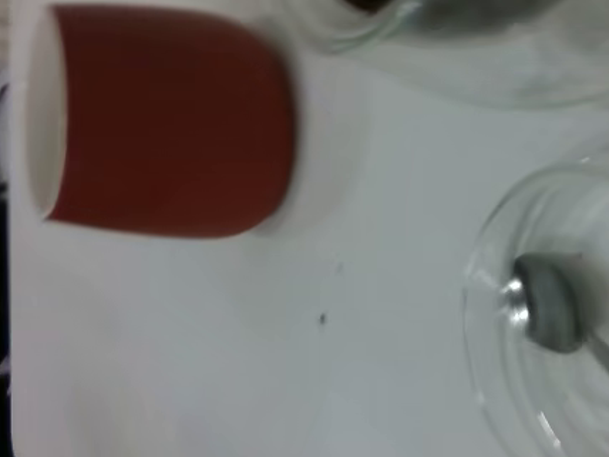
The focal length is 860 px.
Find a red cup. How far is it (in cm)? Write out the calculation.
Location: (161, 110)
Opposite edges: (27, 110), (295, 132)
Size in the image = √((295 − 27)² + (132 − 110)²) = 269 px
Real size ≈ 10.7 cm
Distance = focal length × real size / size in the image = 860 × 10.7 / 269 = 34.2 cm
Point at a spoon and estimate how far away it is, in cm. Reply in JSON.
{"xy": [551, 301], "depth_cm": 22.3}
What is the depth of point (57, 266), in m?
0.673
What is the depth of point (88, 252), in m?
0.600
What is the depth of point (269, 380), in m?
0.372
